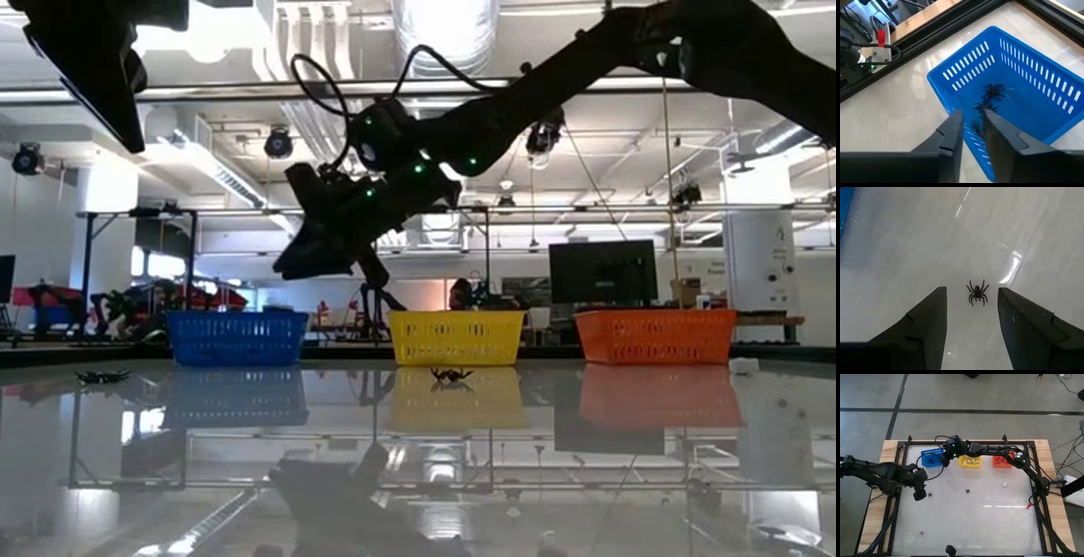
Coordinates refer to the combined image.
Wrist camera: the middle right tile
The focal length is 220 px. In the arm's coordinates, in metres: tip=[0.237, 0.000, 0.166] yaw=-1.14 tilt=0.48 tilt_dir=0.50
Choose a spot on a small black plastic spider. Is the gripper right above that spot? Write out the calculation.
Small black plastic spider: at (977, 292)
Going straight down, the gripper lands at: (966, 291)
Error right in the picture ~ 0.013 m
Error up in the picture ~ -0.002 m
Picture right, in the arm's axes = (cos(yaw), sin(yaw)) = (cos(-1.14), sin(-1.14)) = (0.418, -0.909)
Picture up, in the arm's axes = (-sin(yaw), cos(yaw)) = (0.909, 0.418)
Move = error right * picture right + error up * picture up = 0.013 * (0.418, -0.909) + (-0.002) * (0.909, 0.418) = (0.004, -0.013) m
Target = tip + move = (0.237, 0.000) + (0.004, -0.013) = (0.241, -0.013) m
Length of the move = sqrt(0.004**2 + (-0.013)**2) = 0.014 m
Lined up (within 0.02 m)? 0.014 < 0.02, so yes
